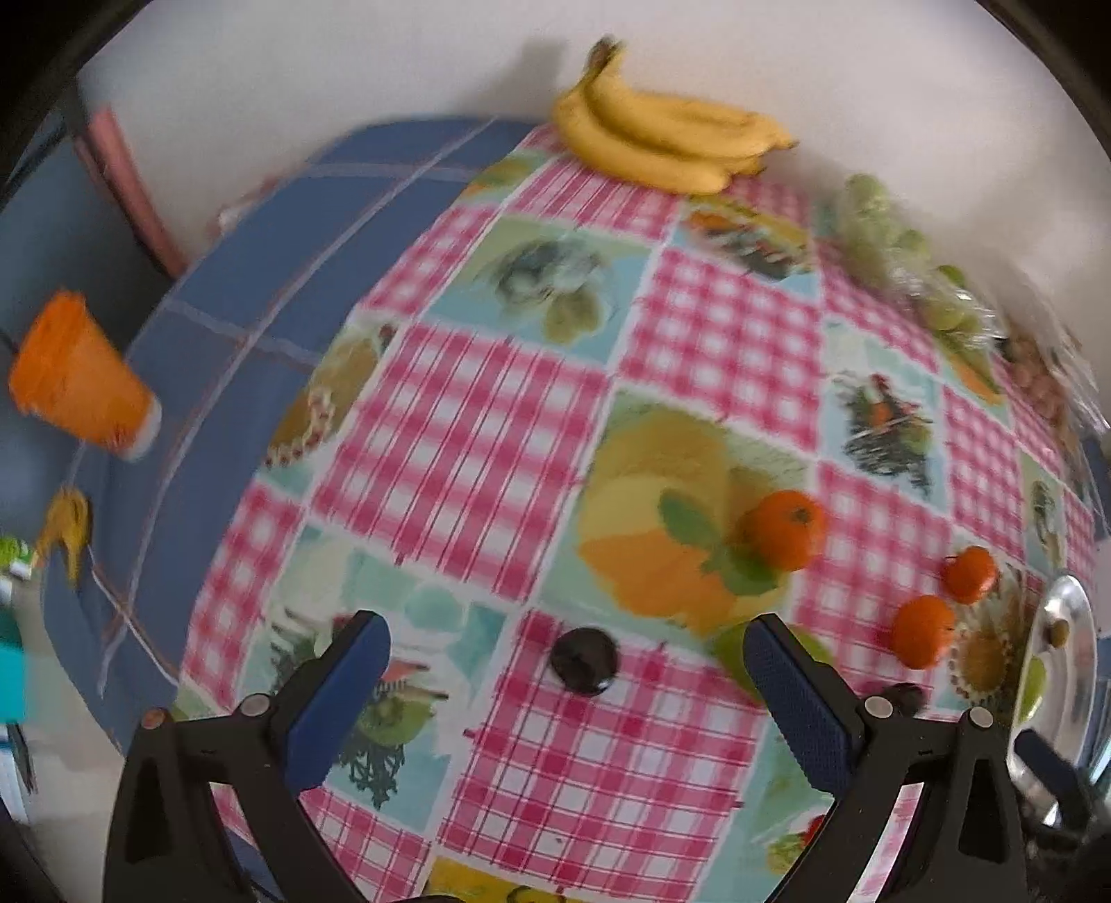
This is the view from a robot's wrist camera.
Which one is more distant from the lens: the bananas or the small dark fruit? The bananas
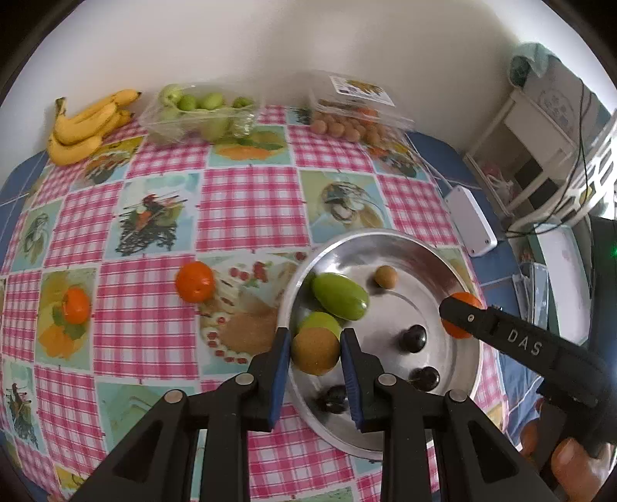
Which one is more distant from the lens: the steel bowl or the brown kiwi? The steel bowl
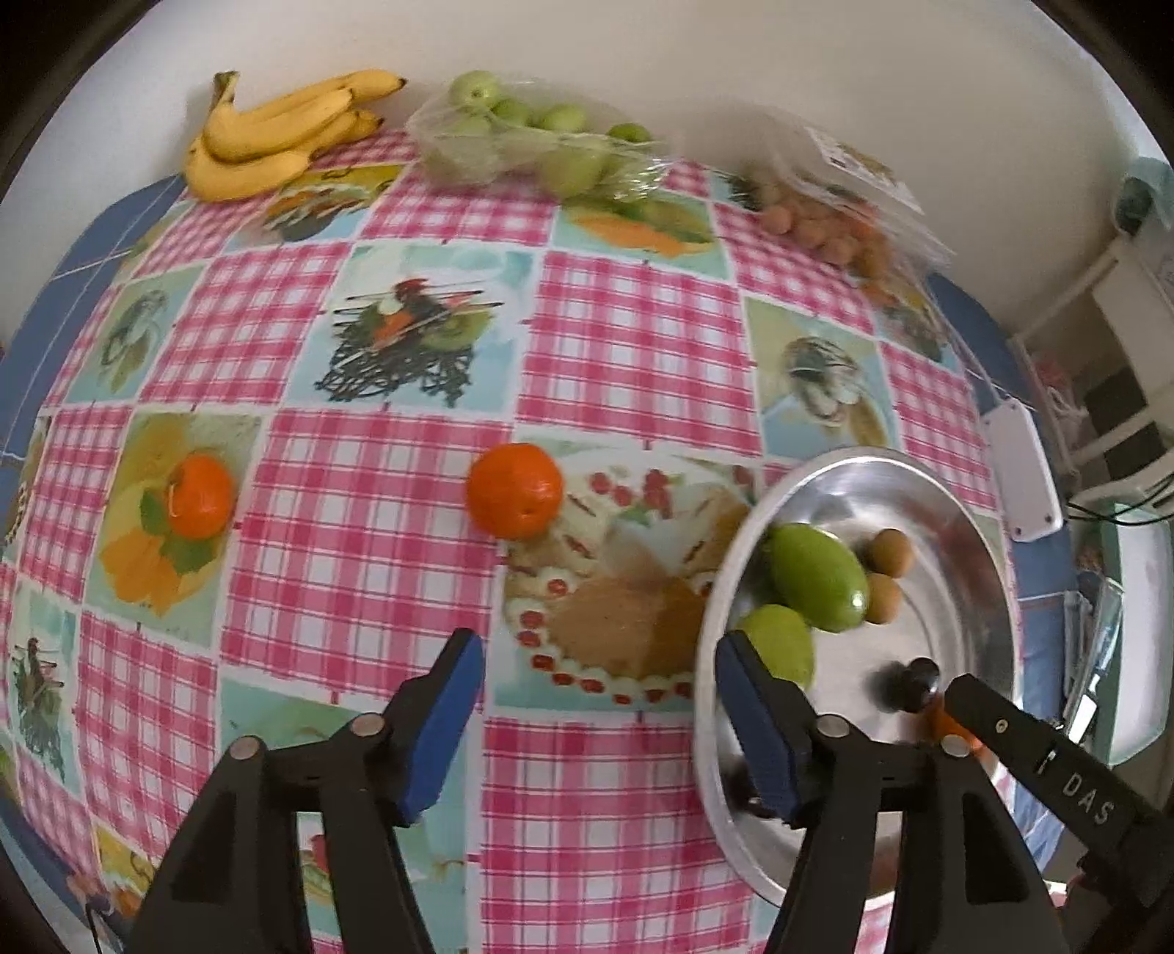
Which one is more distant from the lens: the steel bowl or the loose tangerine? The steel bowl
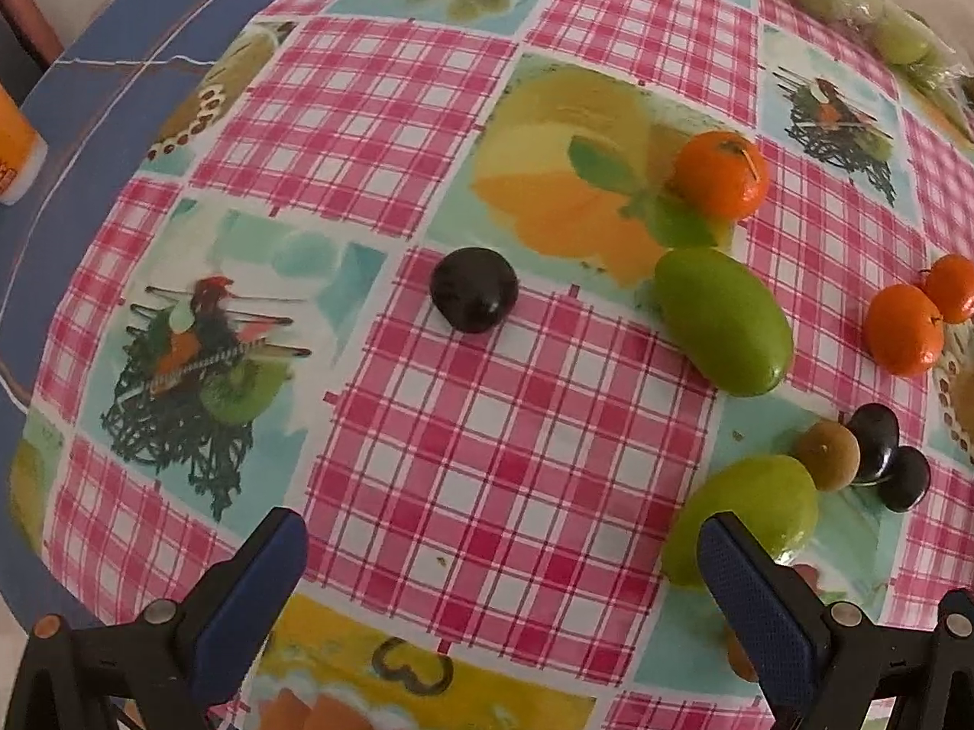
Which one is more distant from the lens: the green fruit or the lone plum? The lone plum
